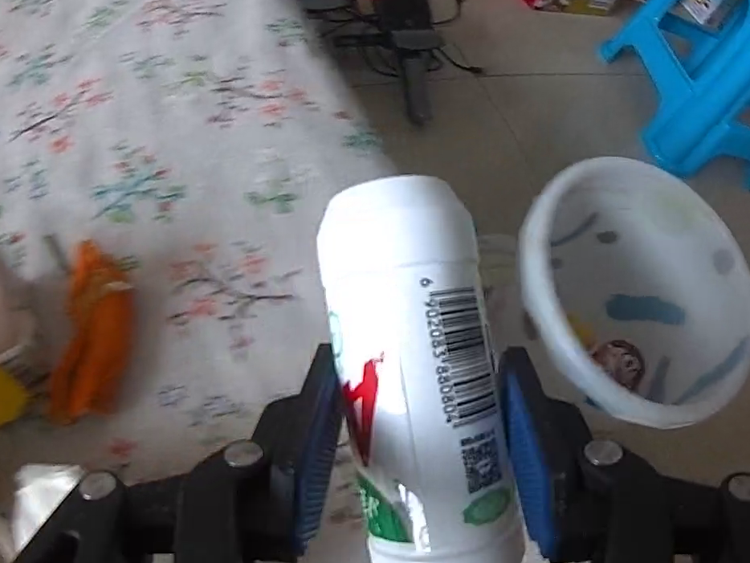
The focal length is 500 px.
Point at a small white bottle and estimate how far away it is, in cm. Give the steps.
Pixel: (396, 242)
Edge pixels: (349, 428), (498, 404)
Size in pixels = √((498 − 349)² + (428 − 404)²) = 151 px
Physical size ≈ 3.3 cm
Distance from the camera = focal length × physical size ÷ size in pixels = 500 × 3.3 ÷ 151 = 10.9 cm
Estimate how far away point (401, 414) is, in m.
0.097
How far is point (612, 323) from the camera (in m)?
0.452
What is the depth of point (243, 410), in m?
0.177
